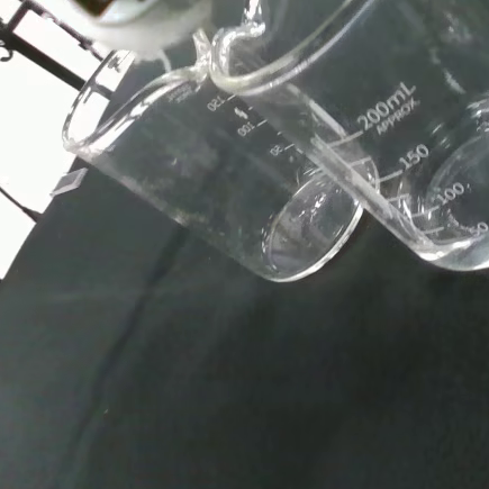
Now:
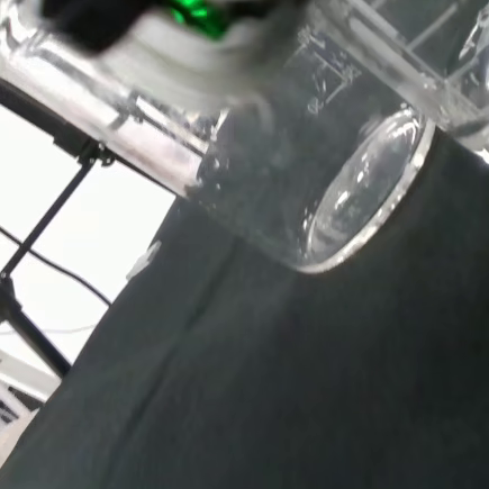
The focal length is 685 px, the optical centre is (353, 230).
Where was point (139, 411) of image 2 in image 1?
[119, 346]
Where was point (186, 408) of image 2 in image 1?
[170, 356]
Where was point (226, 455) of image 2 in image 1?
[219, 401]
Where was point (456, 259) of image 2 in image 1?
[380, 313]
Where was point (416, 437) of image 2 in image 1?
[357, 419]
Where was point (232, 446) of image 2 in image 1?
[223, 396]
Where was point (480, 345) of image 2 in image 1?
[394, 375]
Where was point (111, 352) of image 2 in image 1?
[58, 275]
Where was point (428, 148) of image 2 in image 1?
[361, 214]
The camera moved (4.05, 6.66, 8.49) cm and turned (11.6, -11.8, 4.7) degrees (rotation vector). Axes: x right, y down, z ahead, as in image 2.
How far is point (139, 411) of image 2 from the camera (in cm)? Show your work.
Same point in image 1: (119, 346)
Lens distortion: small
Without the rotation = (119, 346) rotated by (-11.6, 11.8, -4.7) degrees = (276, 501)
Shift in x = 276 - 139 = 137 px
Pixels from centre = 276 - 353 = -77 px
Depth = (focal length * move right - pixels from centre * move ahead) / shift = (685 * 4.05 - (-77) * 8.49) / 137 = (2774.25 - (-653.73)) / 137 = 3427.98 / 137 = 25.0 cm
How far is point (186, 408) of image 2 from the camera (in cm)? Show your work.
Same point in image 1: (170, 356)
Lens distortion: small
Without the rotation = (170, 356) rotated by (-11.6, 11.8, -4.7) degrees = (326, 510)
Shift in x = 326 - 186 = 140 px
Pixels from centre = 326 - 353 = -27 px
Depth = (focal length * move right - pixels from centre * move ahead) / shift = (685 * 4.05 - (-27) * 8.49) / 140 = (2774.25 - (-229.23)) / 140 = 3003.48 / 140 = 21.5 cm
